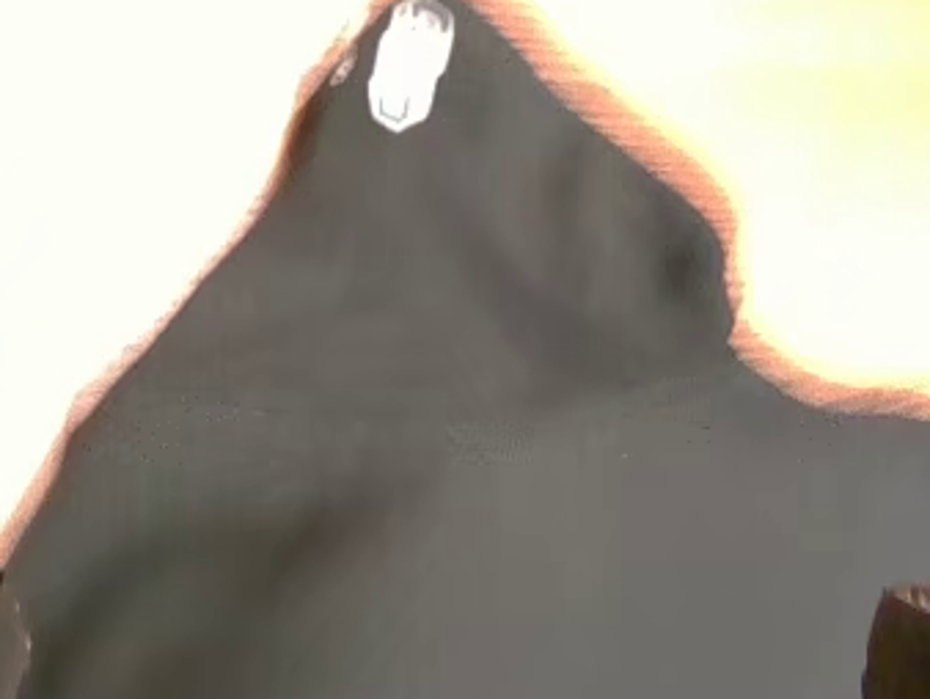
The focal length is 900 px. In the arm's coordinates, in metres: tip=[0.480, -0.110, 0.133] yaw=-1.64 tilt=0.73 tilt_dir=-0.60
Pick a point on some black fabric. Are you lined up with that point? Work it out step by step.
Black fabric: pixel (455, 549)
Spot straight below the gripper: (210, 517)
Gap right in the image: about 0.067 m
Gap up in the image: about -0.010 m
Image right, in the arm's axes = (cos(yaw), sin(yaw)) = (cos(-1.64), sin(-1.64)) = (-0.069, -0.998)
Image up, in the arm's axes = (-sin(yaw), cos(yaw)) = (0.998, -0.069)
Move = gap right * image right + gap up * image up = 0.067 * (-0.069, -0.998) + (-0.010) * (0.998, -0.069) = (-0.015, -0.066) m
New position = tip + move = (0.480, -0.110) + (-0.015, -0.066) = (0.465, -0.176) m
Length of the move = sqrt((-0.015)^2 + (-0.066)^2) = 0.068 m
Lined up (within 0.02 m)? 0.068 >= 0.02, so no
